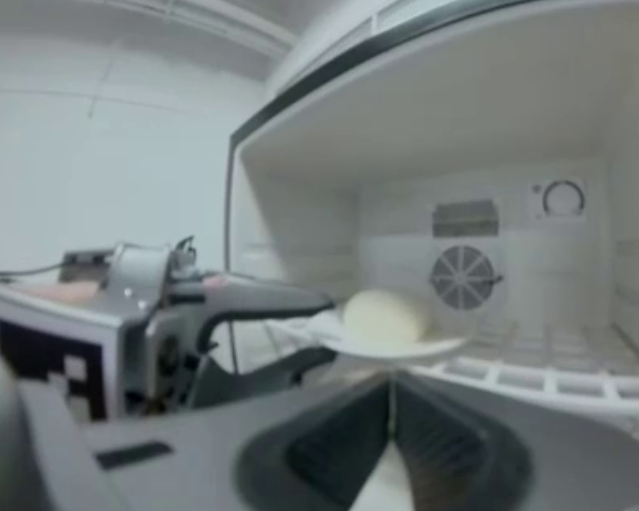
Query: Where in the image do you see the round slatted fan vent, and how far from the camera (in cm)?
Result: (462, 277), 25.9 centimetres
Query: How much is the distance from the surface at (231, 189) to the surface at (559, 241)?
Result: About 35.5 centimetres
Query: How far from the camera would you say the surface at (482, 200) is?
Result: About 24.2 centimetres
